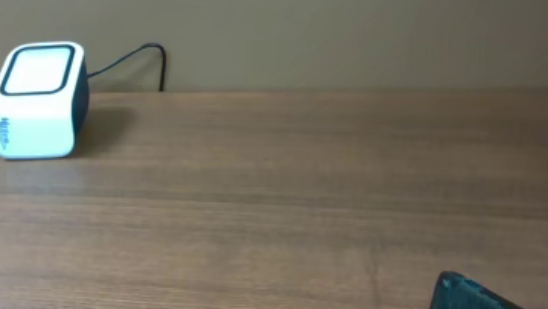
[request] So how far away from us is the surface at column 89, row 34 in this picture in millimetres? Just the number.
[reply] 581
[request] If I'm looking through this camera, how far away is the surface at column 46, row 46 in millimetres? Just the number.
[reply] 510
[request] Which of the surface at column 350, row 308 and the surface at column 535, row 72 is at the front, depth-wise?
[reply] surface at column 350, row 308
